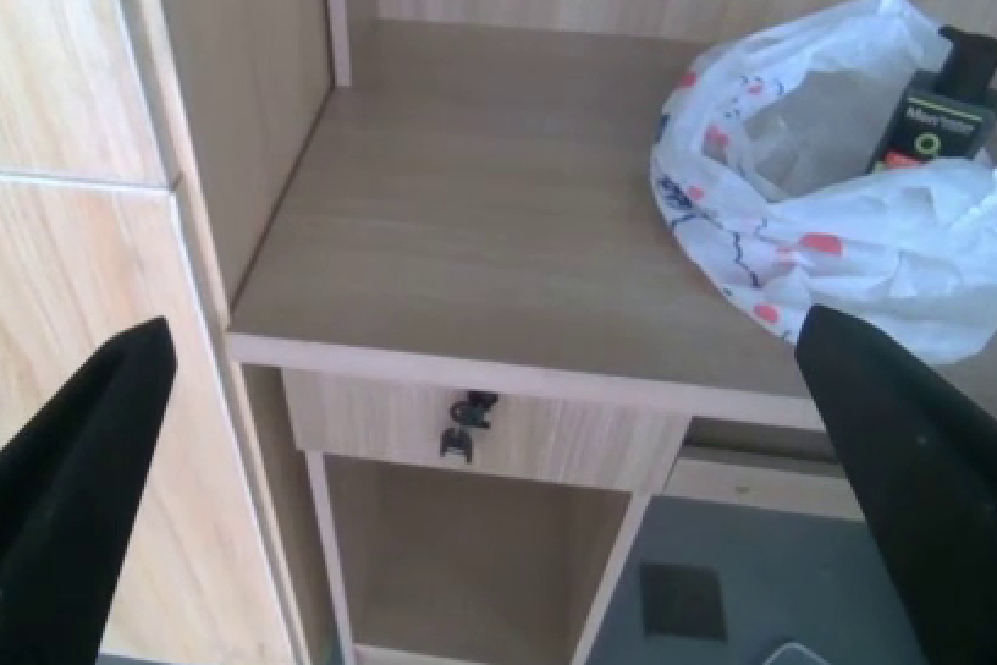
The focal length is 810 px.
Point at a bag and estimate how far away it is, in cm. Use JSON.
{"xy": [905, 248], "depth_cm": 47.6}
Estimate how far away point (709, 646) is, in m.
1.073
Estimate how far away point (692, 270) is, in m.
0.573
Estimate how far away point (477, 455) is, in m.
0.604
